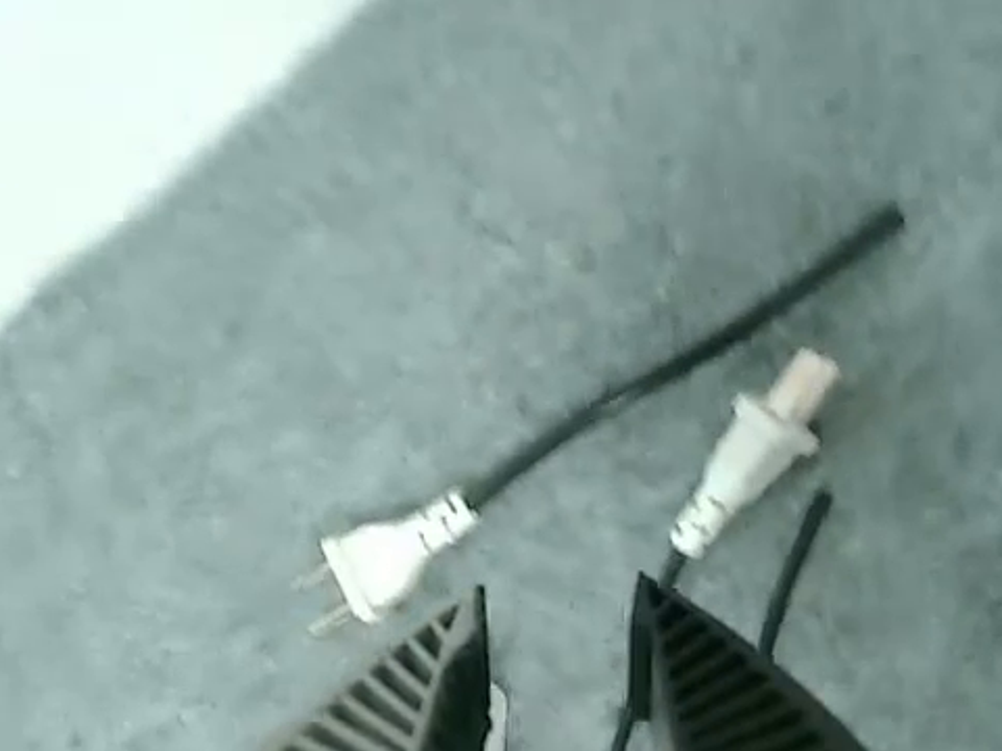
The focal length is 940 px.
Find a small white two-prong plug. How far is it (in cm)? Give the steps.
Pixel: (374, 564)
Opposite edges: (374, 522), (403, 600)
Size in the image = √((403 - 374)² + (600 - 522)²) = 83 px
Real size ≈ 2.2 cm
Depth = focal length × real size / size in the image = 940 × 2.2 / 83 = 24.9 cm
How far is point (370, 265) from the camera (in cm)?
26.6
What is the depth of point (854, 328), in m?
0.223
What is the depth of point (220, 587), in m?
0.266
